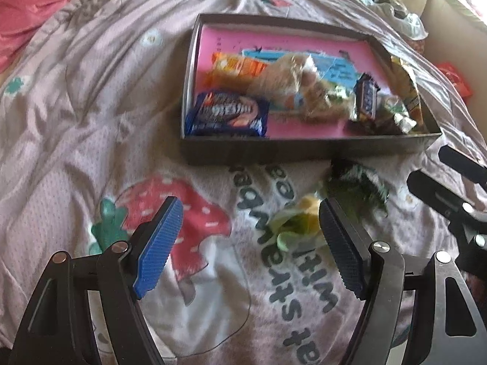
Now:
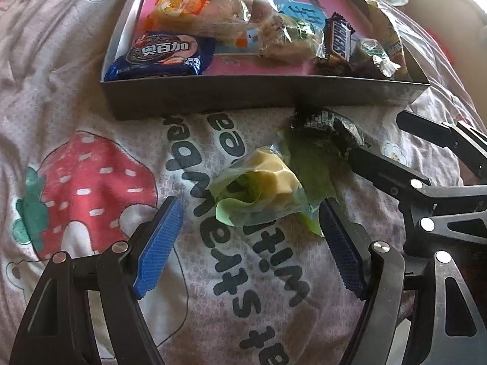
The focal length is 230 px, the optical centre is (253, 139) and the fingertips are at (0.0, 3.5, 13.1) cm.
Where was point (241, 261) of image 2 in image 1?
[290, 278]
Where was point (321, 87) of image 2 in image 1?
[352, 145]
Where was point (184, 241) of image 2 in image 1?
[249, 262]
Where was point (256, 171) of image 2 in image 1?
[306, 213]
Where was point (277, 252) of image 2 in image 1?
[315, 271]
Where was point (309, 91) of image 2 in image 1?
[343, 148]
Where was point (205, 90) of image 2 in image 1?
[264, 147]
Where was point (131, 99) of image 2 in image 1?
[206, 152]
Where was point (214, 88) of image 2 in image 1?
[272, 146]
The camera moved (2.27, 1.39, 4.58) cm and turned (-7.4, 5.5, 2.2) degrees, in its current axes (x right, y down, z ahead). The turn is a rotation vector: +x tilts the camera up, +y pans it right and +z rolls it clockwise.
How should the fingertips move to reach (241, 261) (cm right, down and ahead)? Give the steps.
Match in image 1: (290, 278)
Lens distortion: too large to triangulate
Depth by eye ~ 11.7 cm
Right of the camera ~ -0.7 cm
Down from the camera ~ 6.9 cm
From the fingertips = (right, down, depth) - fingertips = (-0.7, 6.9, 11.7) - (0.0, 3.5, 13.1) = (-0.7, 3.4, -1.4) cm
Between the fingers? no
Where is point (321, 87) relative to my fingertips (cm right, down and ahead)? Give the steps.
Match in image 1: (352, 145)
Lens distortion: too large to triangulate
Depth by eye ~ 16.1 cm
Right of the camera ~ 5.0 cm
Down from the camera ~ -3.8 cm
From the fingertips = (right, down, depth) - fingertips = (5.0, -3.8, 16.1) - (0.0, 3.5, 13.1) = (5.0, -7.3, 3.0) cm
Between the fingers? no
